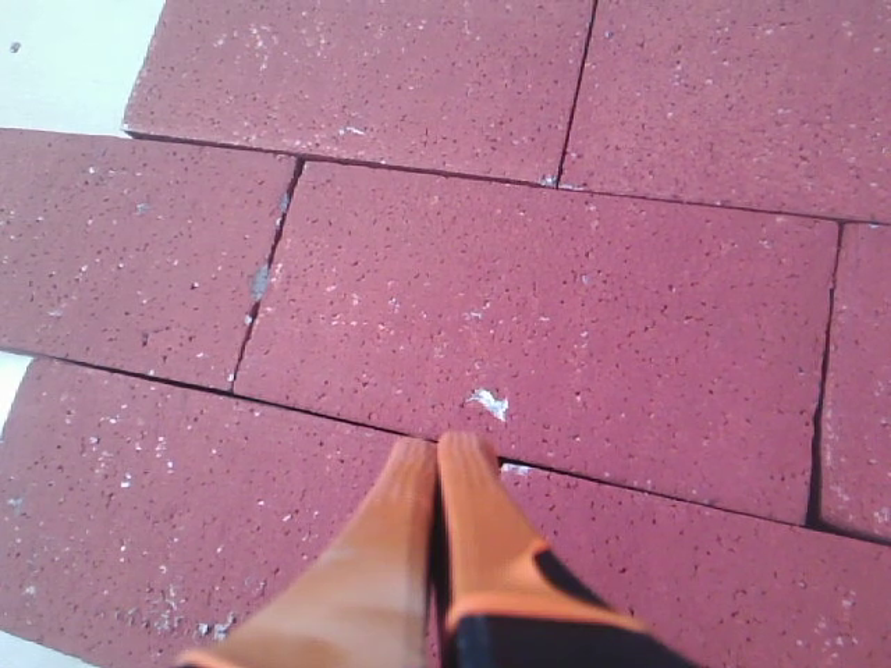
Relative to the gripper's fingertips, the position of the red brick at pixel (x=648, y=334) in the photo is higher.
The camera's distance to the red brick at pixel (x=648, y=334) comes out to 0.276 meters.
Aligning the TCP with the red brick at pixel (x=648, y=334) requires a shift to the right.
